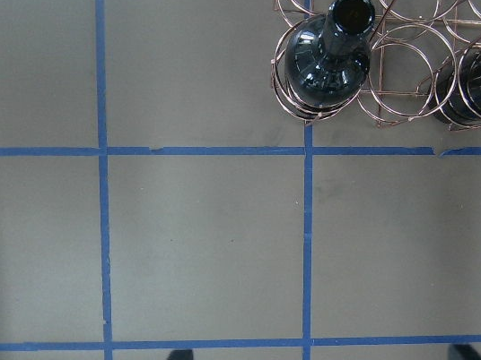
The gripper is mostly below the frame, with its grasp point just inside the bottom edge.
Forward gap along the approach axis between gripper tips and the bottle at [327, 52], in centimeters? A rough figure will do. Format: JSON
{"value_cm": 15}
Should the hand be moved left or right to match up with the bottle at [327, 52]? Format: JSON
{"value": "right"}
